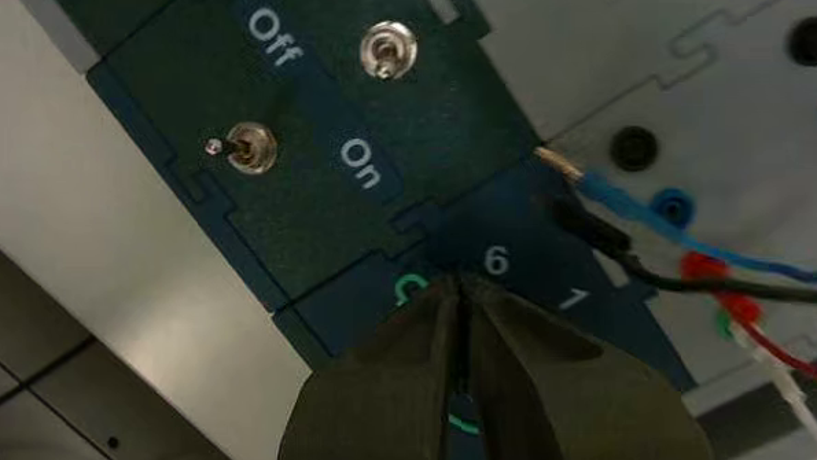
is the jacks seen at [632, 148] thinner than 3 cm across yes
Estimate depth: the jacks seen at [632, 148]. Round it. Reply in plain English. The jacks seen at [632, 148] is at a depth of 17 cm.
